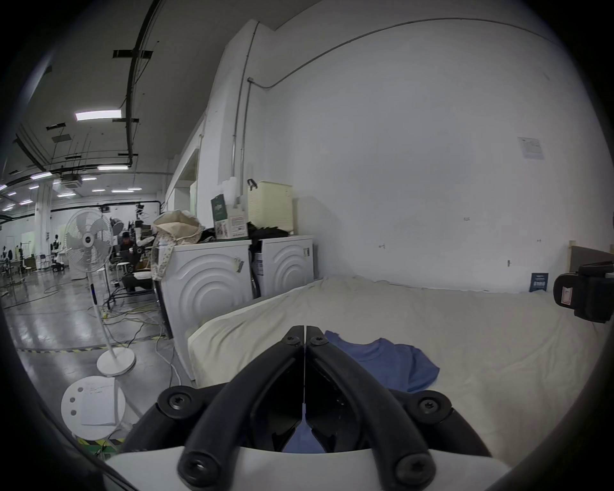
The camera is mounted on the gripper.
The camera is separated from the spot at pixel (389,194) by one hundred twenty-four centimetres.
The spot at pixel (399,372) is at a depth of thirty-five centimetres.
The real-world distance between the spot at pixel (298,238) and the spot at pixel (195,306) is approximately ninety-two centimetres.
The vector from the spot at pixel (195,149) to the spot at pixel (389,194) has a length of two hundred ninety-eight centimetres.
The distance between the lens and the spot at pixel (195,149) is two hundred thirty-seven centimetres.
Looking at the spot at pixel (416,276) and the spot at pixel (195,306), the one further back is the spot at pixel (416,276).
Along the camera's viewing axis, the spot at pixel (254,157) is two hundred nine centimetres out.
